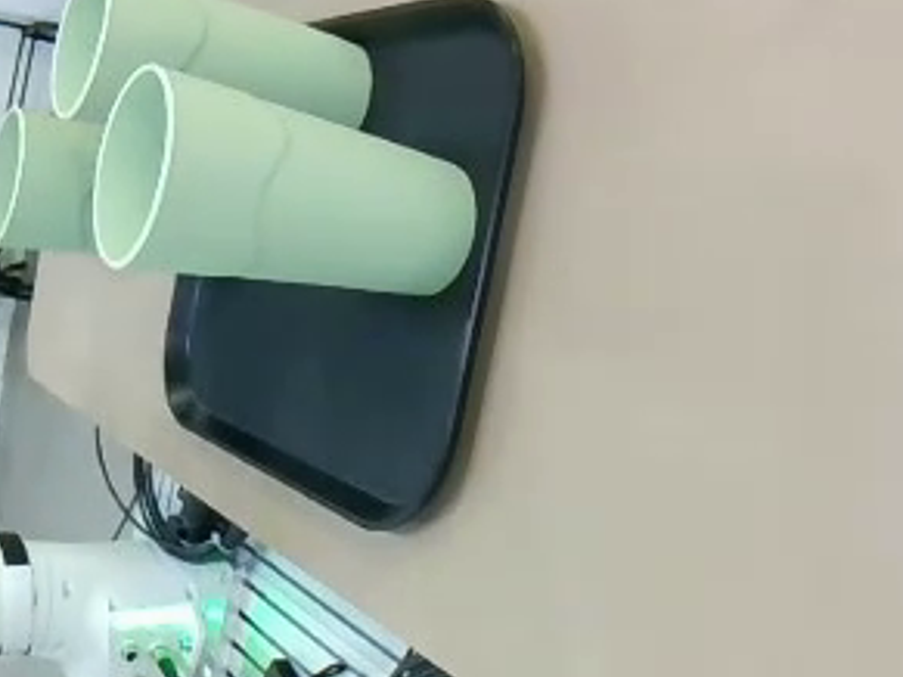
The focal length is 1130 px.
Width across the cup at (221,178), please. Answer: 2.9 in
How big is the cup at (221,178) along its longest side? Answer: 6.8 in
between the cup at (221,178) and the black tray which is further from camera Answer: the black tray
